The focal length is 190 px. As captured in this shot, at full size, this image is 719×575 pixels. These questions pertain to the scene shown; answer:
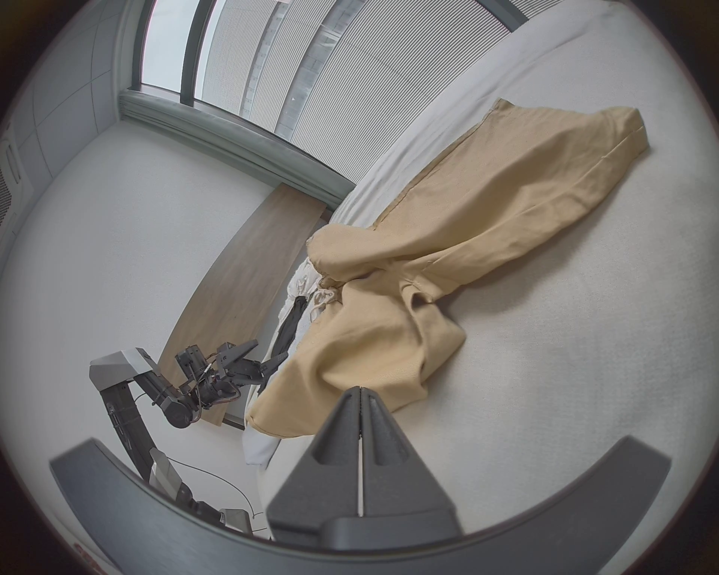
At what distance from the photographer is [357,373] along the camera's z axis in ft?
0.372

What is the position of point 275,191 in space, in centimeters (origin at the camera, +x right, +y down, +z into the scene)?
(-59.9, -69.4, 123.8)

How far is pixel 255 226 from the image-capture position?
1.086 m

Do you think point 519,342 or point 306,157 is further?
point 306,157

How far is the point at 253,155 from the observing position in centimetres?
107.3

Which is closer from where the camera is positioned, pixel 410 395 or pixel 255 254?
pixel 410 395

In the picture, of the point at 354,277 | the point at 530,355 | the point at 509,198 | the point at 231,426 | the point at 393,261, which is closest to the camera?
the point at 530,355

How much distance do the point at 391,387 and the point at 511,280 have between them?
9.7 centimetres

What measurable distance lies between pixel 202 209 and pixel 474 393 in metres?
1.492

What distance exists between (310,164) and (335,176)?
0.607ft

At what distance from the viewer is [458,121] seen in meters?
0.267

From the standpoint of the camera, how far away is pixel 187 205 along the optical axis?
931 millimetres

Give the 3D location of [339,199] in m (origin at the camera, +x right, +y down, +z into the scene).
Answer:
(-0.143, -0.650, 1.331)

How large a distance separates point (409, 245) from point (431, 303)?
47 millimetres

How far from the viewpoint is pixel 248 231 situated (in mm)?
1055

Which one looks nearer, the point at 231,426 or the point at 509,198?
the point at 509,198

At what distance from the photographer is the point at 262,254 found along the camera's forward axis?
3.445ft

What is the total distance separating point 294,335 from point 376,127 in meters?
1.193

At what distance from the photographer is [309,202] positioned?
1.337m

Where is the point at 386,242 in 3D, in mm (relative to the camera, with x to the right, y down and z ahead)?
(24, -39, 161)

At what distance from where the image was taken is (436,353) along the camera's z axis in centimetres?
10.7

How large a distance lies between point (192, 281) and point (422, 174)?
1144 mm

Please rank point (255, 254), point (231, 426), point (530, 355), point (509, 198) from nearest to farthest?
point (530, 355)
point (509, 198)
point (231, 426)
point (255, 254)
